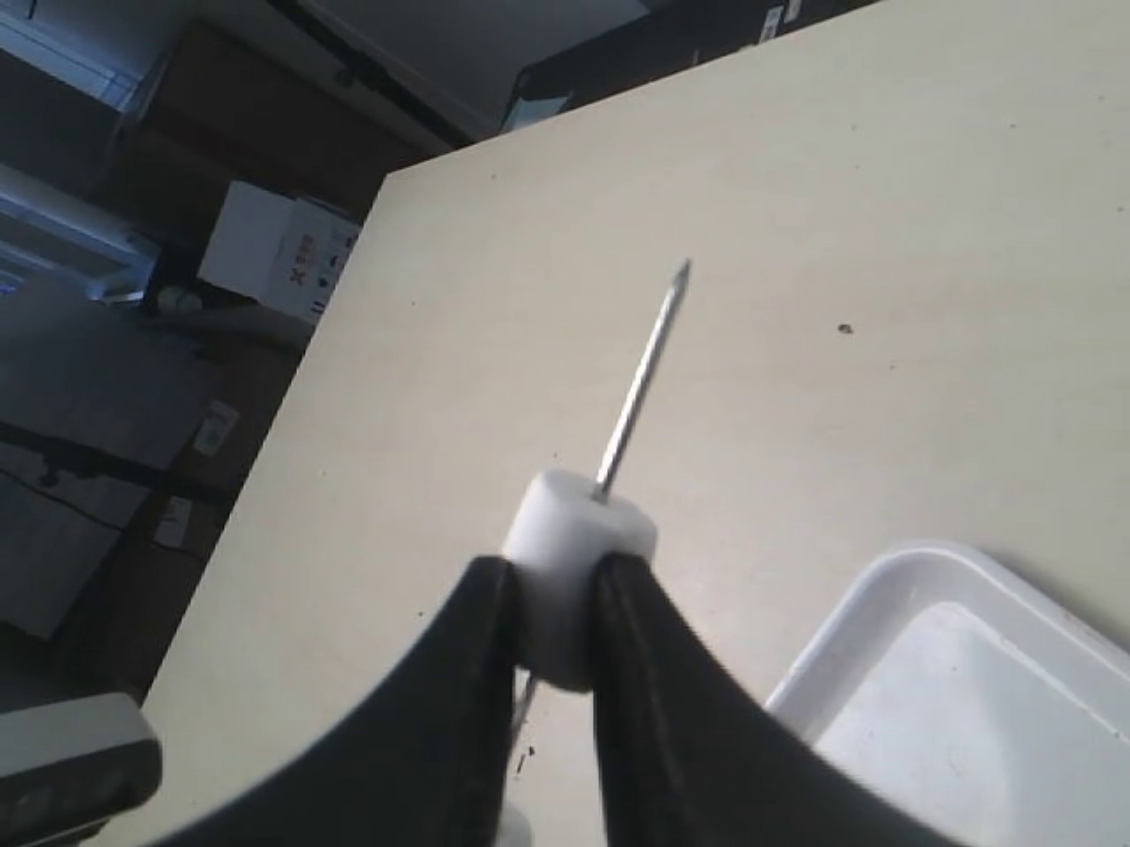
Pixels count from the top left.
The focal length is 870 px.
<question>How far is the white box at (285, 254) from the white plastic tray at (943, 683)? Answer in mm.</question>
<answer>about 1504mm</answer>
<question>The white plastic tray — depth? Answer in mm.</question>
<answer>about 271mm</answer>
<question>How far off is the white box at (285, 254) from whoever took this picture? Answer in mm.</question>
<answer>about 1598mm</answer>
